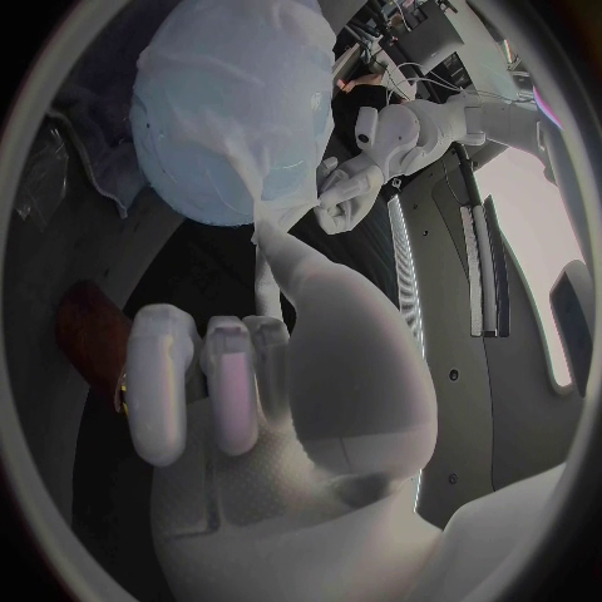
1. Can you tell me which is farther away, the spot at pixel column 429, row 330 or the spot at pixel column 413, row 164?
the spot at pixel column 429, row 330
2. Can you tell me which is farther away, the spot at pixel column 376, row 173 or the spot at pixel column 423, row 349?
the spot at pixel column 423, row 349
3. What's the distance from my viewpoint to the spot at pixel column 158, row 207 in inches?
8.1 in
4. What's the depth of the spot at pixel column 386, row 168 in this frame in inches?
8.6 in
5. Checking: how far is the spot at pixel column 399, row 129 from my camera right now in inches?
7.0 in
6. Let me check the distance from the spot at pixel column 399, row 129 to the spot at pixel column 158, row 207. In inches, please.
15.4 in
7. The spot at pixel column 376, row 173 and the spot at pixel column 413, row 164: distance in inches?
3.4 in
